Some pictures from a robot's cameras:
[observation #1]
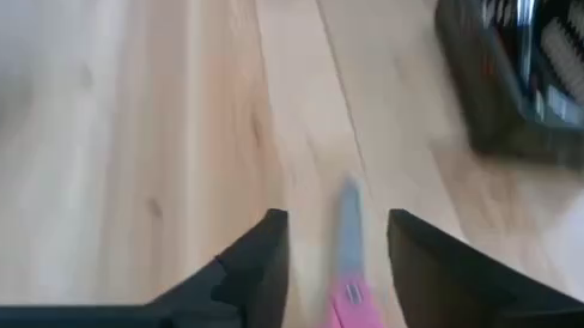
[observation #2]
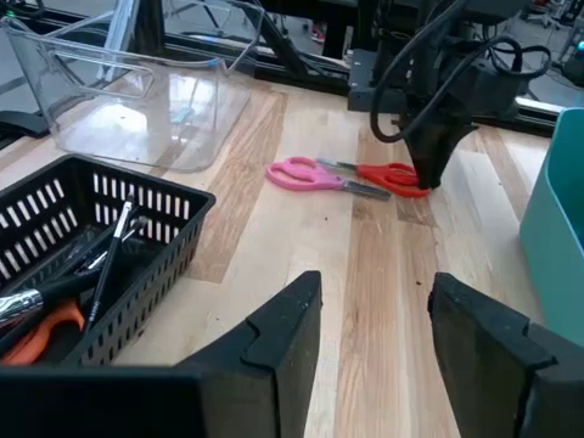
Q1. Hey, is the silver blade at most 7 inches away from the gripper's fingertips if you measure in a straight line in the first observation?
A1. Yes.

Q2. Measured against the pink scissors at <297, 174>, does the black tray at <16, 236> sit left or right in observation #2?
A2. left

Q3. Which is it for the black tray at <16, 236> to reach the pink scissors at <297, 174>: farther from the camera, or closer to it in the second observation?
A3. farther

